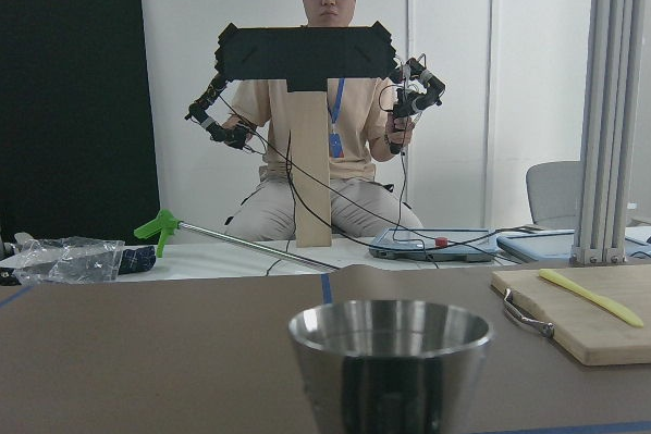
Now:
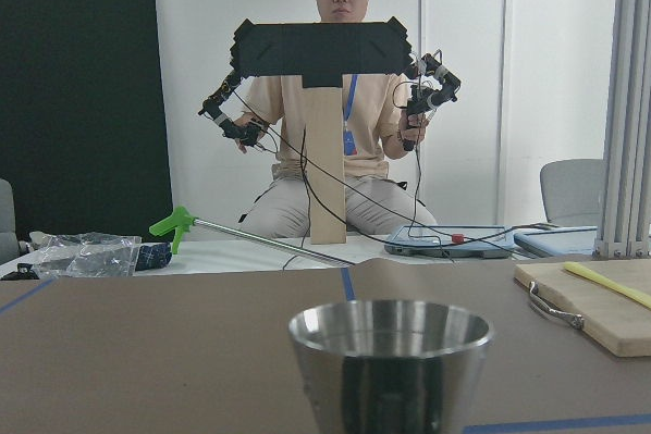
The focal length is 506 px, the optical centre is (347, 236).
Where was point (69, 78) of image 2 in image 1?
[54, 79]
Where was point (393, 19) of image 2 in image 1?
[377, 23]
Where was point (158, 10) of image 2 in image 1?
[145, 10]
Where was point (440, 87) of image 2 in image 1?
[425, 91]
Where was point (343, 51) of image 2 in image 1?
[328, 55]
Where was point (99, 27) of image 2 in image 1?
[85, 27]
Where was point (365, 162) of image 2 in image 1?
[352, 165]
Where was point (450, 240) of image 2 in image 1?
[433, 244]
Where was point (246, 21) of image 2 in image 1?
[230, 25]
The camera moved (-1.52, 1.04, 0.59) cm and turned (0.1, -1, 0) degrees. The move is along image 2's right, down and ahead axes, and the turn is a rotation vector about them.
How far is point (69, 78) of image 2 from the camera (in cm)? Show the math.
Match in image 1: (54, 79)
Lens distortion: small
Without the rotation = (54, 79) rotated by (-0.1, 1, 0) degrees = (66, 82)
Disparity in y = 82 − 78 = 4 px, too small to triangulate
Depth by eye ≈ 226.8 cm
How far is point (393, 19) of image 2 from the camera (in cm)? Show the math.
Match in image 1: (377, 23)
Lens distortion: small
Without the rotation = (377, 23) rotated by (-0.1, 1, 0) degrees = (386, 24)
Disparity in x = 386 − 393 = -7 px, too small to triangulate
Depth by eye ≈ 122.2 cm
